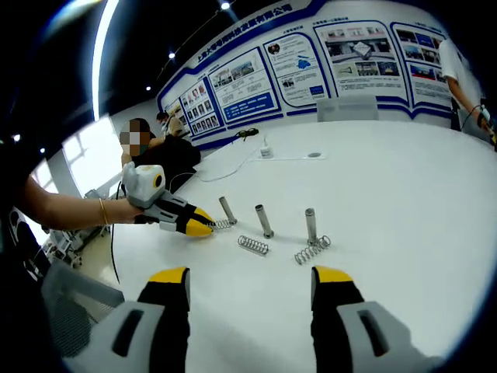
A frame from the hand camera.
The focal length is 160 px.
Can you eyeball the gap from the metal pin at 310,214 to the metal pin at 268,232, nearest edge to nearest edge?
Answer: 5.8 centimetres
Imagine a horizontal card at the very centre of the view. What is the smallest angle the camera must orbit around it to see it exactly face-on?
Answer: 65 degrees
